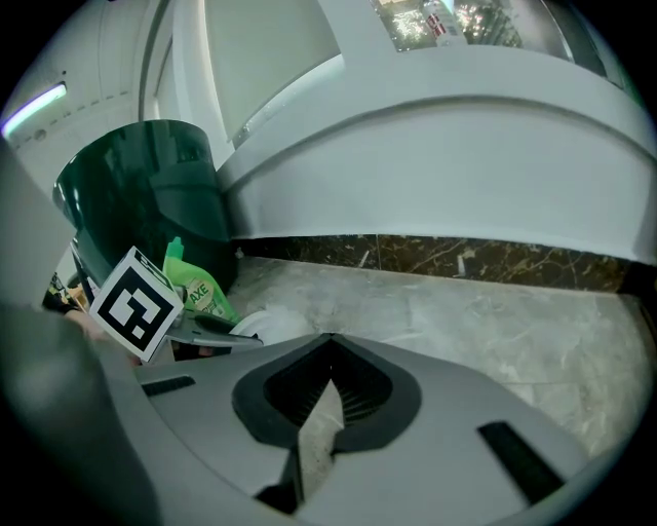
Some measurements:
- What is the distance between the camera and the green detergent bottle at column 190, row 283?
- 0.226 m
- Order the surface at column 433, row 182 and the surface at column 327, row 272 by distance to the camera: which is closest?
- The surface at column 433, row 182
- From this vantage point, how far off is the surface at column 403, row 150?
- 0.222 m
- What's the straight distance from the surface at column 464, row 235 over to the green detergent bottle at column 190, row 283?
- 0.506 m
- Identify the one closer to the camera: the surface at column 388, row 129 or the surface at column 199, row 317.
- The surface at column 199, row 317
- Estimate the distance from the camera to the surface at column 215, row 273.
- 0.447 m
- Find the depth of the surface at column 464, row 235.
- 0.227 m
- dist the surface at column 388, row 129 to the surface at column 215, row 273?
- 0.604 m
